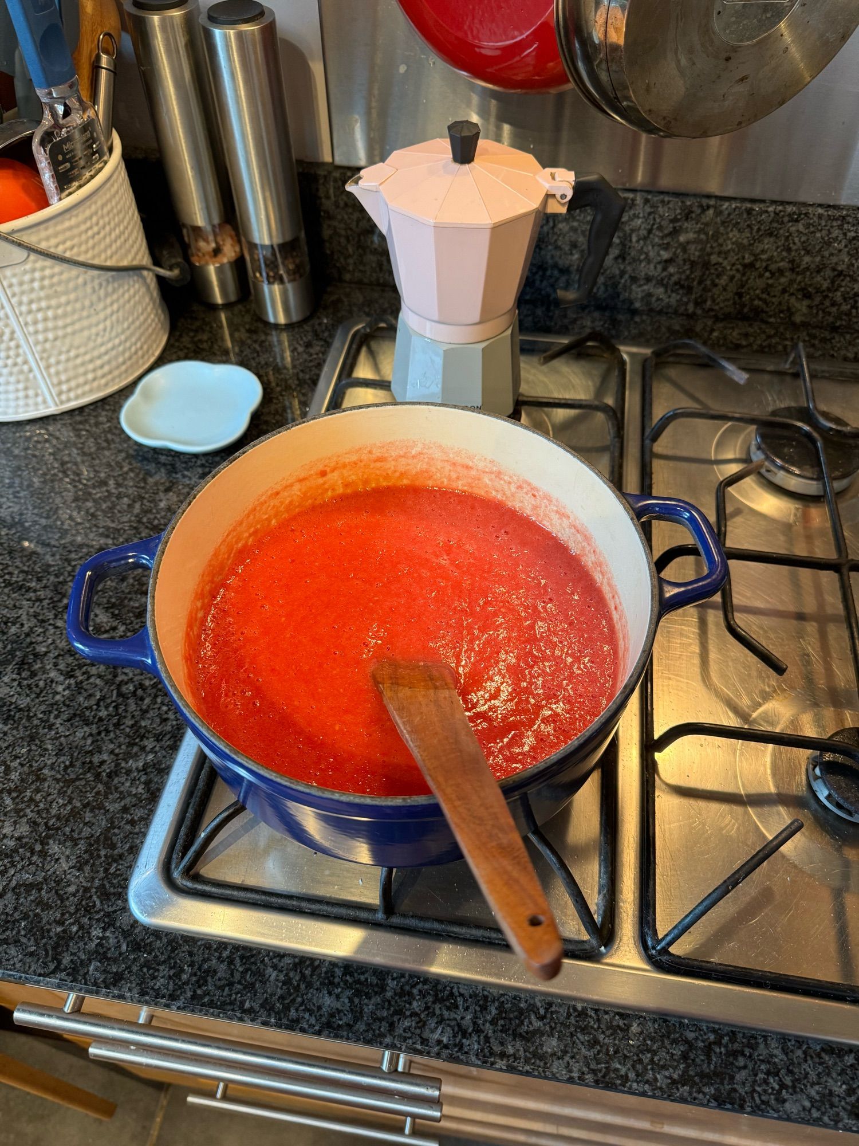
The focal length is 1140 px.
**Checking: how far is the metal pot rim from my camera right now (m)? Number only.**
0.54

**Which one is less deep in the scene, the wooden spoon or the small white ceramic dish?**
wooden spoon

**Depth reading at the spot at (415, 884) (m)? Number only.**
0.67

